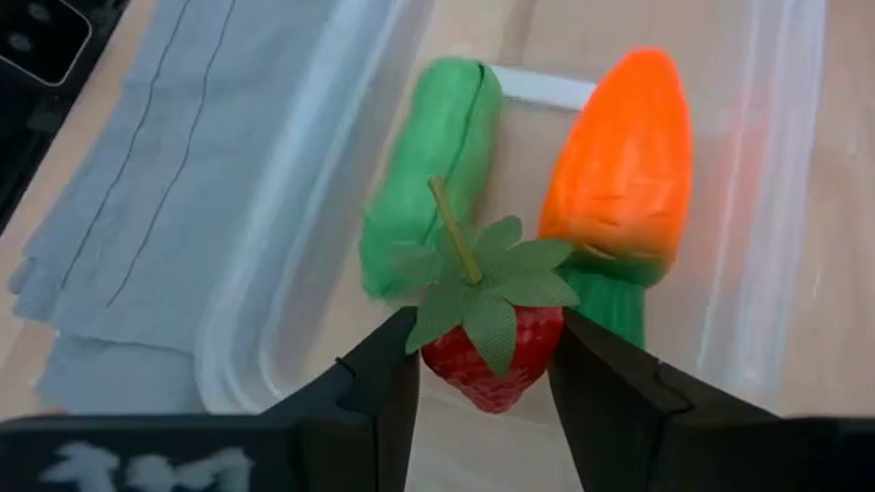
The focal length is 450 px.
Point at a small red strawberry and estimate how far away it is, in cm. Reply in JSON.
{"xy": [487, 330], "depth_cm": 8.6}
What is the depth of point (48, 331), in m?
0.194
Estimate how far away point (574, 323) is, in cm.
9.2
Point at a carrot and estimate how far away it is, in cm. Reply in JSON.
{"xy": [618, 196], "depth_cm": 11.1}
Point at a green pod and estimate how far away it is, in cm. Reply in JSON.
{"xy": [445, 138], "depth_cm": 14.0}
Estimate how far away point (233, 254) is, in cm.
16.7
